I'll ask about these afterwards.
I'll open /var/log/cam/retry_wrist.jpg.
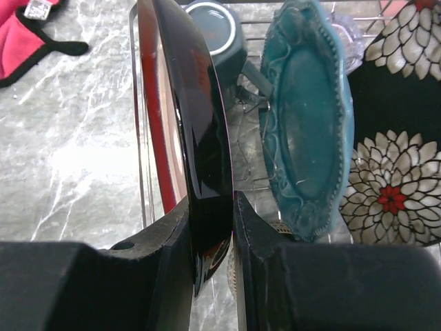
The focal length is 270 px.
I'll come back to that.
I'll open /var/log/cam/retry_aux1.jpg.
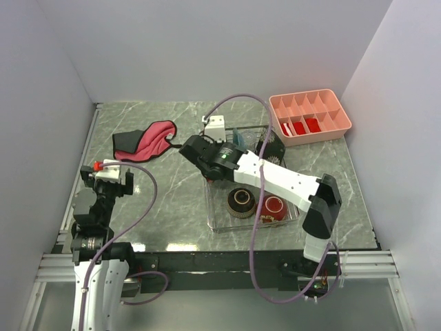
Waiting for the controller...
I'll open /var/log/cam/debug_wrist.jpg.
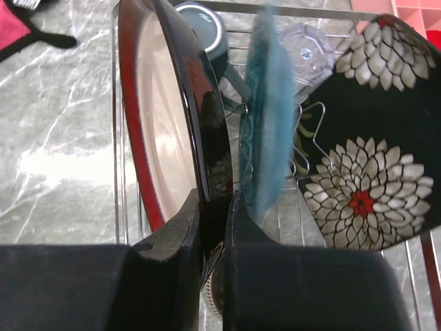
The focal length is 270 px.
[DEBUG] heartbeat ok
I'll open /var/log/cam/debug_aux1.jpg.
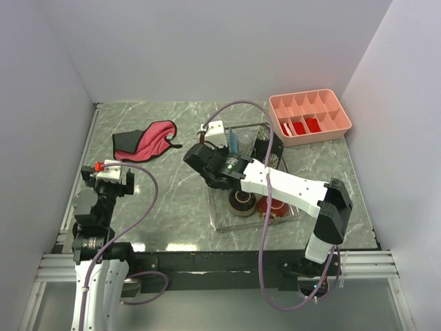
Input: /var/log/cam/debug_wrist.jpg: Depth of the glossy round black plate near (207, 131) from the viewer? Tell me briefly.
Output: About 117 mm.
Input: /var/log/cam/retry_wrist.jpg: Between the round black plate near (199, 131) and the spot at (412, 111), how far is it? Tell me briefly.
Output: 241 mm or so.
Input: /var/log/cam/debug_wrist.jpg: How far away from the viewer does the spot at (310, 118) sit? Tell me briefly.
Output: Roughly 333 mm from the viewpoint.
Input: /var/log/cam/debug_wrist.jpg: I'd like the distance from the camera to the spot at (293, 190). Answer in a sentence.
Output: It's about 376 mm away.
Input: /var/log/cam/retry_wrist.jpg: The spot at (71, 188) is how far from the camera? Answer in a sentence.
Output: It's 333 mm away.
